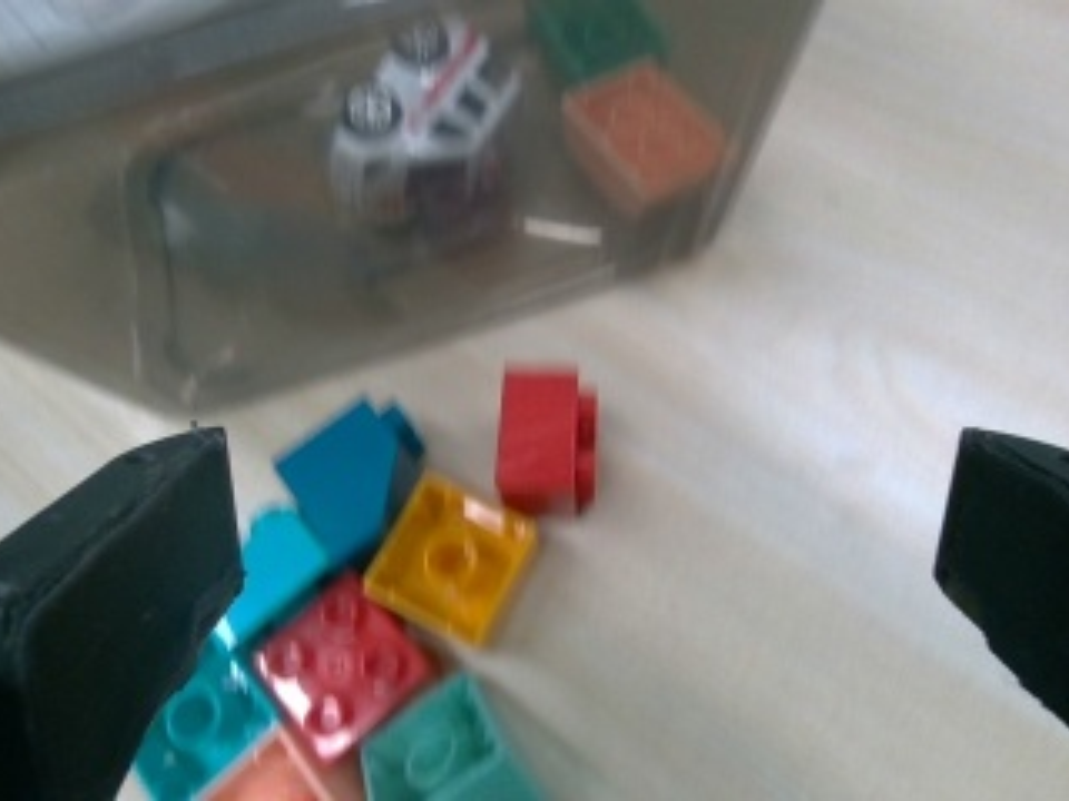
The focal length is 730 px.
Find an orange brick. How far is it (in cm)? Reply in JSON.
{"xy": [646, 138], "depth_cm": 15.8}
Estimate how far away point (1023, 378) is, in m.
0.20
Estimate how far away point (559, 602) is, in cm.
19.1
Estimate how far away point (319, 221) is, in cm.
14.7
